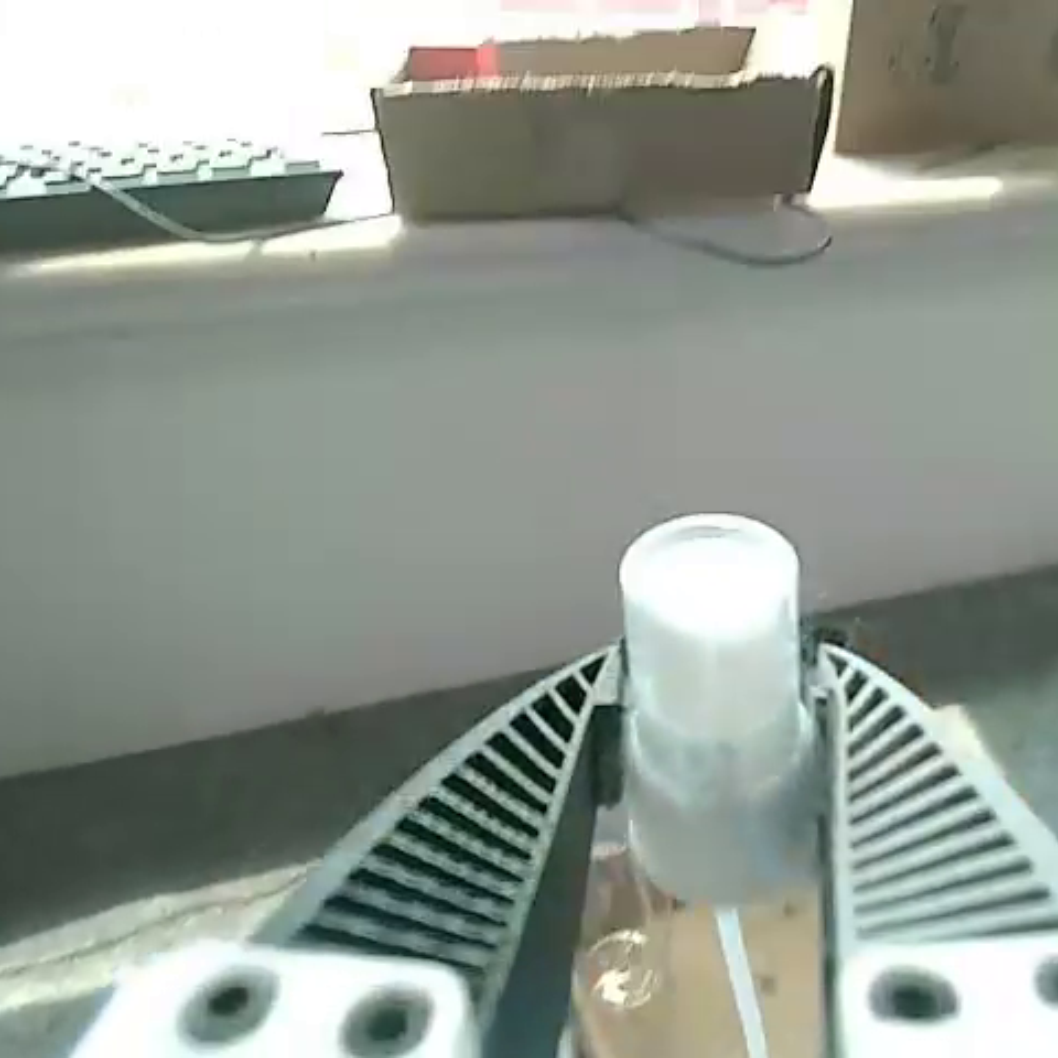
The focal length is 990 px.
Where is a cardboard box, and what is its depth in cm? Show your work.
Location: (644, 120)
Edge pixels: (383, 139), (827, 107)
Apparent span = sqrt((827 - 383)**2 + (139 - 107)**2) = 445 px
Physical span ~ 17.7 cm
Depth = focal length * physical span / apparent span = 990 * 17.7 / 445 = 39.4 cm
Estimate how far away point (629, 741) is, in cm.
12.6
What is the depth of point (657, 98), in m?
0.392
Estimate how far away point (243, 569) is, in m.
0.508
